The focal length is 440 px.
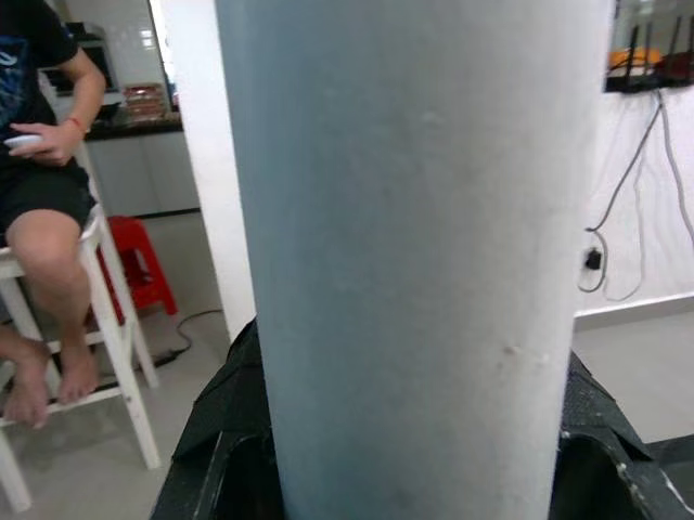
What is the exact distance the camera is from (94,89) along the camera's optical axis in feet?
3.504

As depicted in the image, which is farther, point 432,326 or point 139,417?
point 139,417

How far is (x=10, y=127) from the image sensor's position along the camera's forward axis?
93.4 cm

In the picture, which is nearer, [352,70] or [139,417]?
[352,70]

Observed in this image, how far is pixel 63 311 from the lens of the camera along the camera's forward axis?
0.945 m

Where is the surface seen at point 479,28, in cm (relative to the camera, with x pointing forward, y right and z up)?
(5.0, 1.5, 2.7)

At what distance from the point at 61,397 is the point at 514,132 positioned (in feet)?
4.095

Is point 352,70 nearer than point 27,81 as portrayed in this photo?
Yes

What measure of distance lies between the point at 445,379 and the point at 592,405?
2.9 centimetres

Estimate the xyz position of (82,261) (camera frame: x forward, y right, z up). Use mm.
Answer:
(979, -597, -6)

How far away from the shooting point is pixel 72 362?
41.45 inches

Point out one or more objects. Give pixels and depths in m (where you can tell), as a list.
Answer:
- red stool (140, 271)
- white chair (120, 356): 1.063 m
- pale blue table leg (413, 248): 0.052 m
- person (42, 218): 0.883 m

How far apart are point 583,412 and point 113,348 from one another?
117.2cm

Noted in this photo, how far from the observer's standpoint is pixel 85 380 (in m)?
1.056

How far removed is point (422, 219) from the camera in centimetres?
5.1

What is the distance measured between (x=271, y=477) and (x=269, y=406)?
0.011m

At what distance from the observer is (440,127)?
53mm

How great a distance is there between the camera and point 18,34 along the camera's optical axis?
3.058 ft
